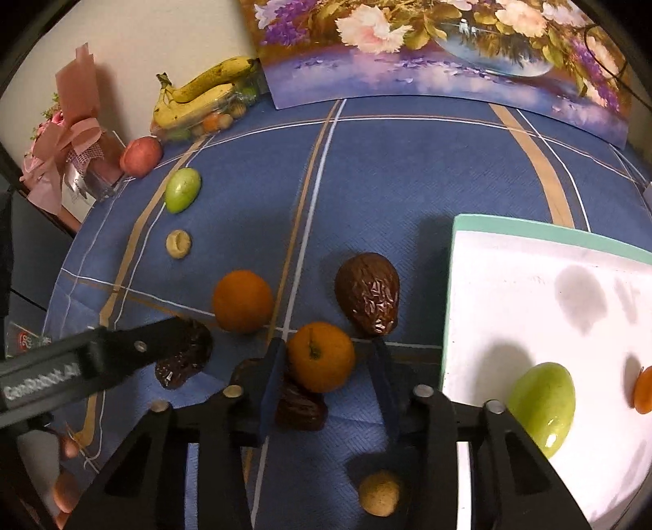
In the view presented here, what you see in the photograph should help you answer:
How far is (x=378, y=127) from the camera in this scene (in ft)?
0.68

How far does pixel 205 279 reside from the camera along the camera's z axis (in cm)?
18.0

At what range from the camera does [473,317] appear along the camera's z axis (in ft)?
0.39

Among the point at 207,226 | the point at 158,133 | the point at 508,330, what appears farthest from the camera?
the point at 158,133

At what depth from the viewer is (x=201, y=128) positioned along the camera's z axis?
0.31 metres

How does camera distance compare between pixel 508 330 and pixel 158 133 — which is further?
pixel 158 133

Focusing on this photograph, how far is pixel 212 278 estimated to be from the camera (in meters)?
0.18

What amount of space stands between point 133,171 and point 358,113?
376mm

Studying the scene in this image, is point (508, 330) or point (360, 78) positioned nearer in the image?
point (508, 330)

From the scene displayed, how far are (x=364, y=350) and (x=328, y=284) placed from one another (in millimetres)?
46

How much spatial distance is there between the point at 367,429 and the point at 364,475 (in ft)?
0.09

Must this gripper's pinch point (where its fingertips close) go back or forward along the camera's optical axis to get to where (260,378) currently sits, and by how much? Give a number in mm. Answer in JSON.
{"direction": "back", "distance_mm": 49}

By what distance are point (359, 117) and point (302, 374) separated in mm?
251

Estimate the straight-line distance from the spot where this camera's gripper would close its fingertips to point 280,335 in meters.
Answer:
0.03

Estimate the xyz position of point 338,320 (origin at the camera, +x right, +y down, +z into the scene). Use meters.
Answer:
(0.007, 0.023, 0.142)

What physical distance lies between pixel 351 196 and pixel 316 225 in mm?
34

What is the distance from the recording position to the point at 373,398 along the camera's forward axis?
0.12m

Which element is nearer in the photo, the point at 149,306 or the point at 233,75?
the point at 149,306

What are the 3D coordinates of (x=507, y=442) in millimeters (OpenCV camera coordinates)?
(56, 50, 48)

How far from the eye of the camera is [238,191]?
0.21 m

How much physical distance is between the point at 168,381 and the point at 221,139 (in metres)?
0.31

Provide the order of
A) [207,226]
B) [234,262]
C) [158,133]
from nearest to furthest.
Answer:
[234,262]
[207,226]
[158,133]

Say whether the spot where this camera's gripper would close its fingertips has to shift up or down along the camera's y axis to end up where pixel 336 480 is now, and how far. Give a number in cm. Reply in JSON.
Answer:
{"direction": "down", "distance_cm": 7.0}

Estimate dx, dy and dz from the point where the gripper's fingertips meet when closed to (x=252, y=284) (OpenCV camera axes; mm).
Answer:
(-42, -34, 8)

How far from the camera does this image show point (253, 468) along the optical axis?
11.3cm

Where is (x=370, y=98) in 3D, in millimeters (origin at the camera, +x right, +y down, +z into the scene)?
(56, -223, 245)

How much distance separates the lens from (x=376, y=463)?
0.10 meters
